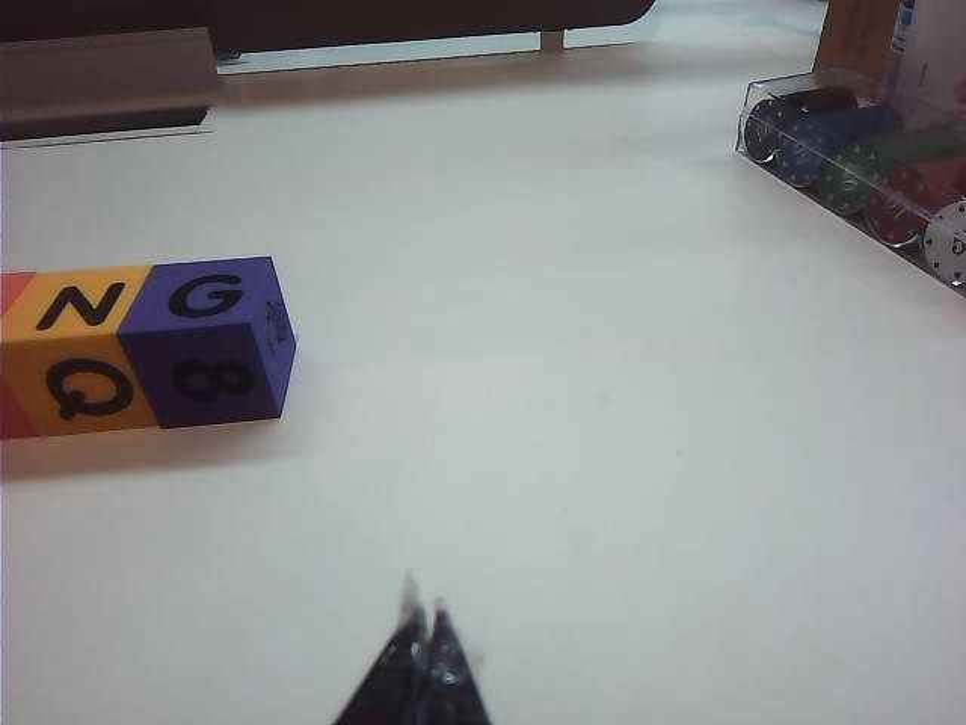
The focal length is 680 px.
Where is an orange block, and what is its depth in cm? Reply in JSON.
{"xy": [76, 345], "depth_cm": 26.6}
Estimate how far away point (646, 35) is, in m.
0.734
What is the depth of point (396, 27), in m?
0.654
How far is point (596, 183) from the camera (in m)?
0.462
